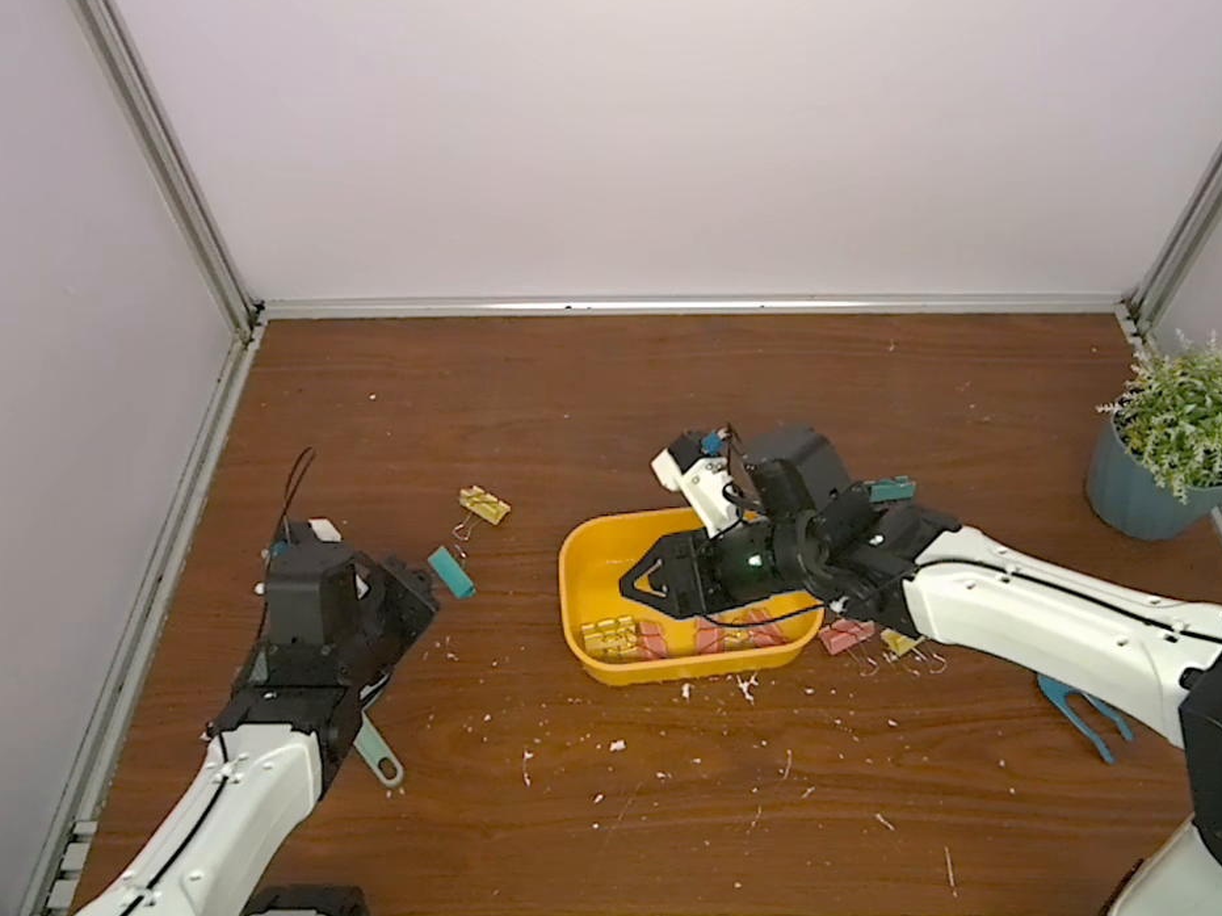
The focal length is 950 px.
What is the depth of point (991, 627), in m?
0.566
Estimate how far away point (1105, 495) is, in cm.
98.9
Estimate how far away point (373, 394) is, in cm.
116.0
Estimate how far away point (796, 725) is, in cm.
88.8
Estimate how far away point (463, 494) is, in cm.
103.9
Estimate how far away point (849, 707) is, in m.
0.899
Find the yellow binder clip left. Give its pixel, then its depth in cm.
(478, 505), 102.6 cm
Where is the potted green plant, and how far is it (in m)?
(1193, 419), 0.902 m
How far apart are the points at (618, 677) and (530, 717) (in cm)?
8.9
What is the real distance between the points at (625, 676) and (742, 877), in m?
0.198
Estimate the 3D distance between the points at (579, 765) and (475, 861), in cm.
11.7
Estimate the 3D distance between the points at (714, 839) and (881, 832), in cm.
14.5
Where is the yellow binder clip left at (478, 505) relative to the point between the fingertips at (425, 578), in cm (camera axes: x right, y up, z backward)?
2.7, 5.2, -13.2
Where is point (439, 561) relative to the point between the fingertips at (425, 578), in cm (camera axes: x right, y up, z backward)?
0.7, 1.2, -2.3
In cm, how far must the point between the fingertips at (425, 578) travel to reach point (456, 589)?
3.2
